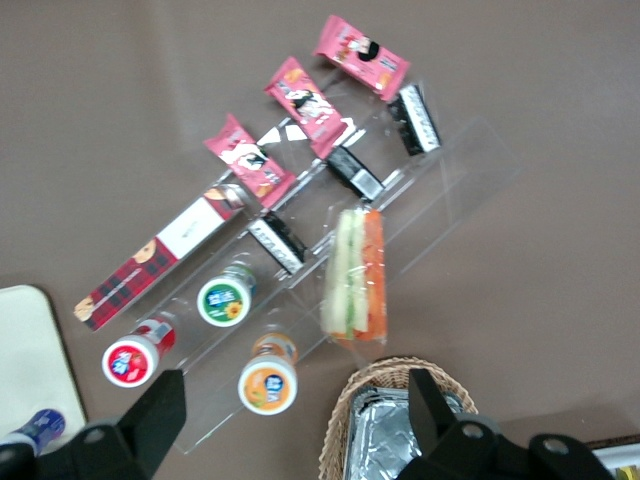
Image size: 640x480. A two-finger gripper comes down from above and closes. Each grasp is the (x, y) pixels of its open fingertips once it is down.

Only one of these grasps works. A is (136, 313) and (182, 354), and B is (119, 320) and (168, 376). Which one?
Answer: B

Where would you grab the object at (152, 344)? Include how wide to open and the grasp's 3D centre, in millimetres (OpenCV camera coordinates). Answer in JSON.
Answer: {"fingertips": [[116, 330], [161, 375]], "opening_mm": 75, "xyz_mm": [-220, 134, 455]}

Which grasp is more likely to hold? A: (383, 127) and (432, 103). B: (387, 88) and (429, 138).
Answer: A

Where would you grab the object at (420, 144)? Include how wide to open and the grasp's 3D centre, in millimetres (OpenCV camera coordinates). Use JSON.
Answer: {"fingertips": [[389, 136], [436, 115]], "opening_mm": 60, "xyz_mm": [105, -136, 456]}

